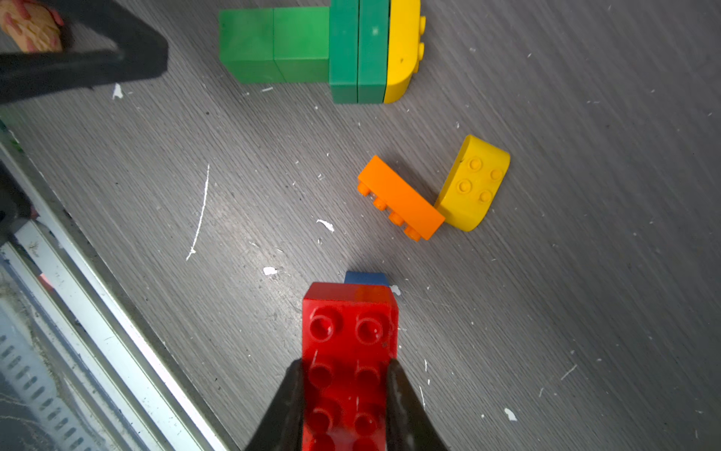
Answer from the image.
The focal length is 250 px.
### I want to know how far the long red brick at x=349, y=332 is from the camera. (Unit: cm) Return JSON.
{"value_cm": 8.2}

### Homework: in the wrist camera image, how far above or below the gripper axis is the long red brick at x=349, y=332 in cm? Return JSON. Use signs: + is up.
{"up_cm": 2.3}

